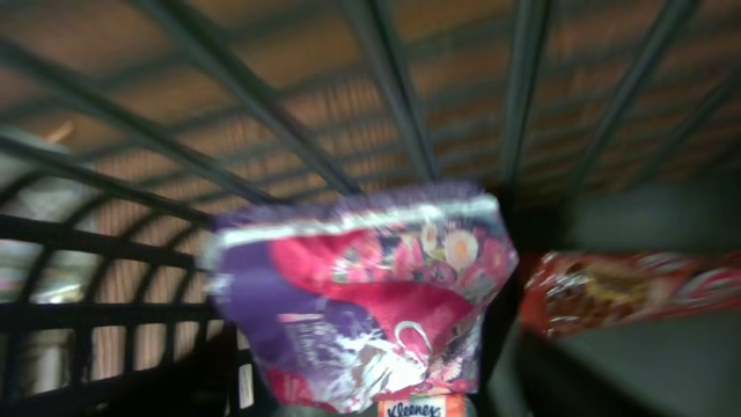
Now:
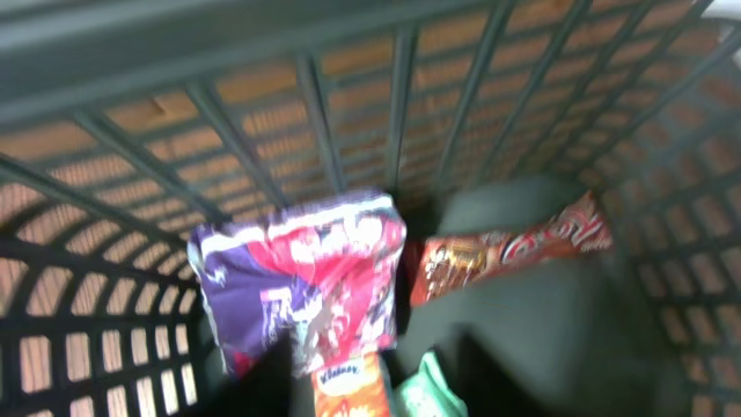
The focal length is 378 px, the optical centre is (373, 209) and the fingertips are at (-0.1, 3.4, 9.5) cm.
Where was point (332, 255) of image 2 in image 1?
[398, 274]
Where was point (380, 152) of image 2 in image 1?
[491, 136]
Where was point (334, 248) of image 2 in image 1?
[402, 265]
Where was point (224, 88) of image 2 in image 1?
out of view
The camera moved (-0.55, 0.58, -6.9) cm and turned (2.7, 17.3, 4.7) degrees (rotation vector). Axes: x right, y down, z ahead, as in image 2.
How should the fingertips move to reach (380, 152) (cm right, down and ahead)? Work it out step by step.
Same point in image 1: (491, 136)
Lens distortion: small
Without the rotation = (491, 136) rotated by (-2.7, -17.3, -4.7) degrees = (368, 153)
Parallax in x = 368 − 380 = -12 px
Pixels from centre = 368 − 373 = -5 px
Depth = (focal length × move right − pixels from centre × move ahead) / parallax = (378 × (-0.55) − (-5) × (-6.9)) / (-12) = (-207.9 − 34.5) / (-12) = -242.4 / (-12) = 20.2 cm
Right of the camera = (x − centre x) × depth / focal length = (380 − 373) × 20.2 / 378 = 0.4 cm
Down from the camera = (y − centre y) × depth / focal length = (152 − 209) × 20.2 / 378 = -3.0 cm
Offset = (right, down, depth) − fingertips = (0.4, -3.0, 20.2) − (-0.1, 3.4, 9.5) = (0.5, -6.4, 10.7) cm
Would closing now pinch that exact spot? no
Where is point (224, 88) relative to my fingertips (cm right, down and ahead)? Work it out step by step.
Same point in image 1: out of view, so can't triangulate
Depth ≈ 12.4 cm
Right of the camera = (x − centre x) × depth / focal length = (224 − 373) × 12.4 / 378 = -4.9 cm
Down from the camera = (y − centre y) × depth / focal length = (88 − 209) × 12.4 / 378 = -4.0 cm
Offset = (right, down, depth) − fingertips = (-4.9, -4.0, 12.4) − (-0.1, 3.4, 9.5) = (-4.8, -7.4, 2.9) cm
Would closing now pinch that exact spot? no
